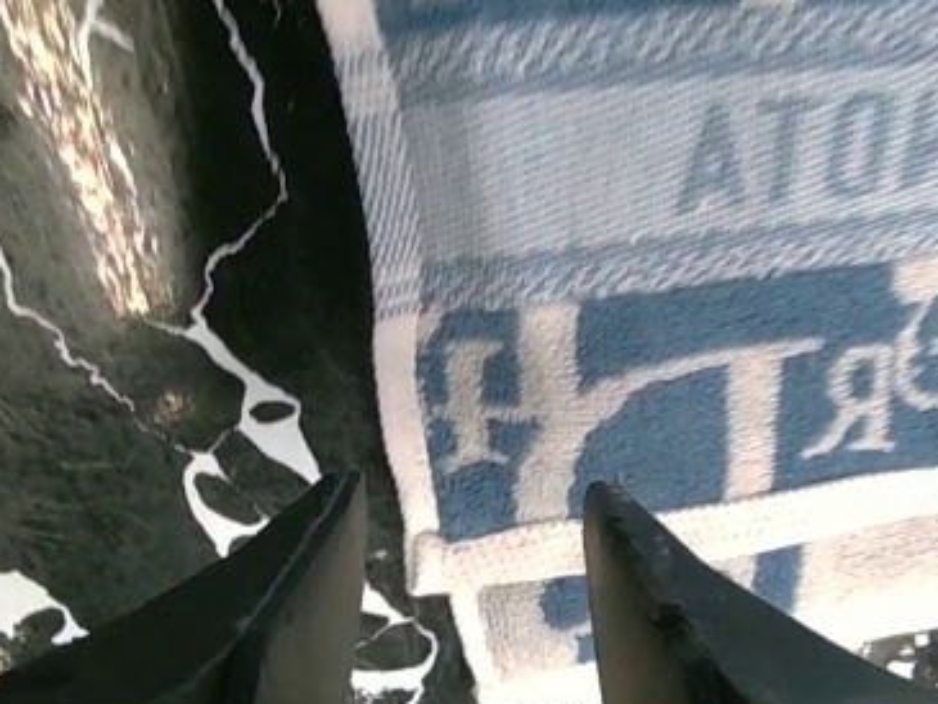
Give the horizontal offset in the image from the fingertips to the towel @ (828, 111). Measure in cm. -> 5.3 cm to the right
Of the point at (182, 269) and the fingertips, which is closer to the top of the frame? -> the point at (182, 269)
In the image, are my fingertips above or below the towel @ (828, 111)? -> below
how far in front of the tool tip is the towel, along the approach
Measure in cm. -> about 4.6 cm
